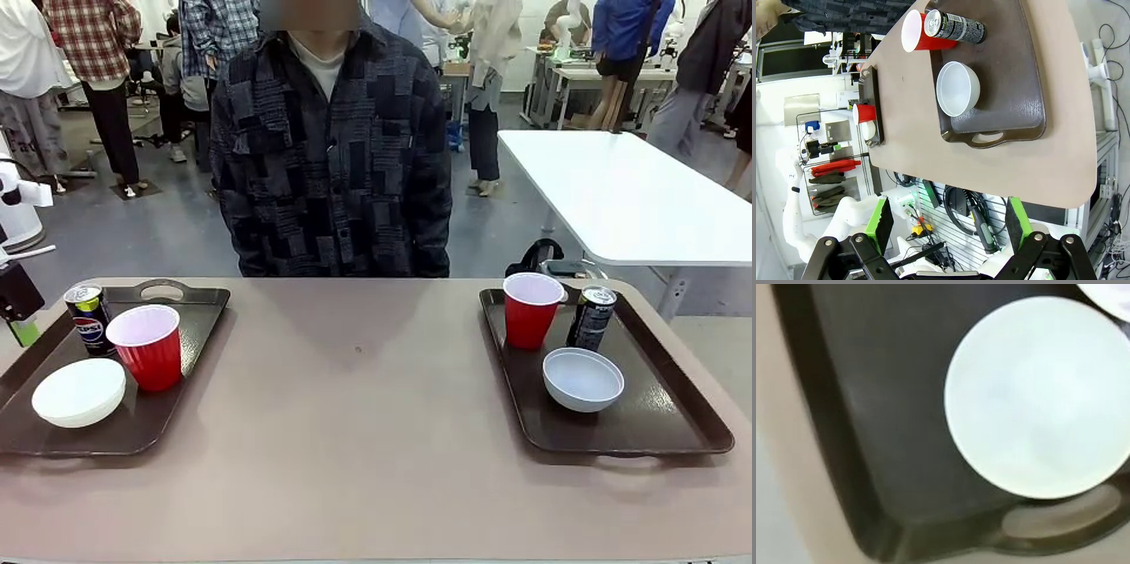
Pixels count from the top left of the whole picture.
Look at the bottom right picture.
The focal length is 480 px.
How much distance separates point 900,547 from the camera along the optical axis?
1.108 feet

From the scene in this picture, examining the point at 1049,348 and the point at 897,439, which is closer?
the point at 1049,348

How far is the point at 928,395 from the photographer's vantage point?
0.324 metres

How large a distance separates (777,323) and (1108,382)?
0.766ft

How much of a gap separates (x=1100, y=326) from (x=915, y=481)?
16.8 centimetres

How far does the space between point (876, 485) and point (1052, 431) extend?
140 millimetres

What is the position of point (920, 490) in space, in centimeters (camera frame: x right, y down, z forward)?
(-1.7, 4.7, 33.8)

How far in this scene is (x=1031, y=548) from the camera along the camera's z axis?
0.974ft

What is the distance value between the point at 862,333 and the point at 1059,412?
0.481 feet

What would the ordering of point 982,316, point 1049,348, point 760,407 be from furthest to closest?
point 760,407
point 982,316
point 1049,348

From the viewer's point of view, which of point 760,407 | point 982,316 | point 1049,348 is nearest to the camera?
point 1049,348

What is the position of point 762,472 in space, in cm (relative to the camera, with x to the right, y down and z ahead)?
(-51.0, 12.7, 127.8)

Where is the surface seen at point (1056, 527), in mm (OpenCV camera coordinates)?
(74, 69, 307)

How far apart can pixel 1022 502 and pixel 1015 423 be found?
0.081m

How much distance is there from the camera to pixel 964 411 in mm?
269

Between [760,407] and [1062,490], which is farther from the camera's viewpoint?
[760,407]

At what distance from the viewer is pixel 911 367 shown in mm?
323

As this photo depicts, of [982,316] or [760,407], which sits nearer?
[982,316]

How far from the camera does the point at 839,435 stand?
0.331 metres

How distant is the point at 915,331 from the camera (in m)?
0.318

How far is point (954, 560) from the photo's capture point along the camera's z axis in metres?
0.345

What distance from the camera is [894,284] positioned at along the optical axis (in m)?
0.314

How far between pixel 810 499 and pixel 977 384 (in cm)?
17.0
